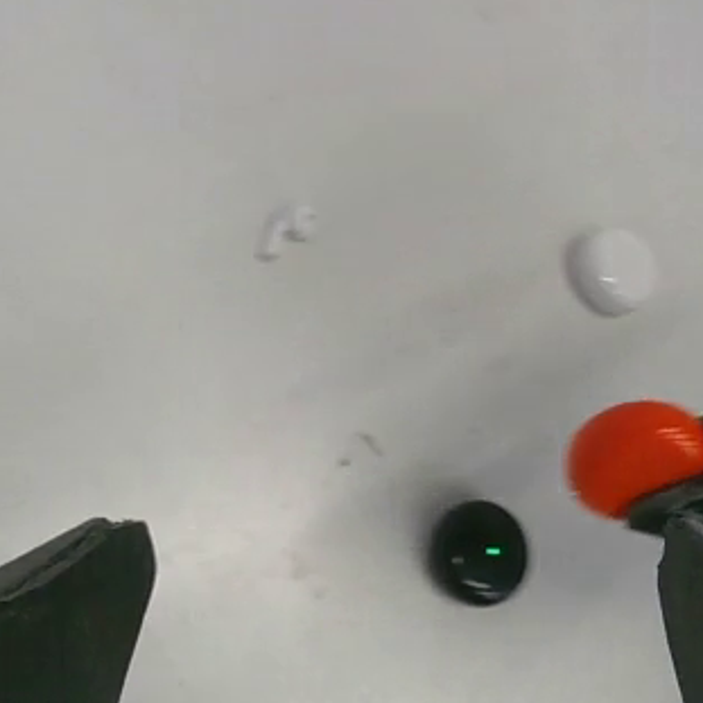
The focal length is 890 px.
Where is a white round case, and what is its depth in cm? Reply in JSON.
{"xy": [611, 270], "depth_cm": 49.2}
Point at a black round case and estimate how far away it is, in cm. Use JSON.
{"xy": [480, 552], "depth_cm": 40.0}
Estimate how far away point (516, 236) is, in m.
0.47
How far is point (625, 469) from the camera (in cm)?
29.2
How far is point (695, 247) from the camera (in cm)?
53.7
